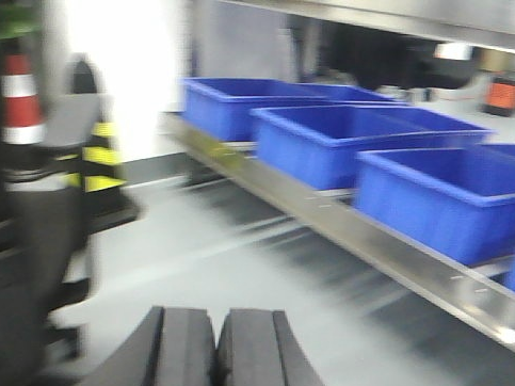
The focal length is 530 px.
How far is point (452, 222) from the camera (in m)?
1.250
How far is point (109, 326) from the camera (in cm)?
150.1
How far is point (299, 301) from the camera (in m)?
1.648
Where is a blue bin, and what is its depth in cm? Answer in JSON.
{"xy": [311, 143], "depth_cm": 158.3}
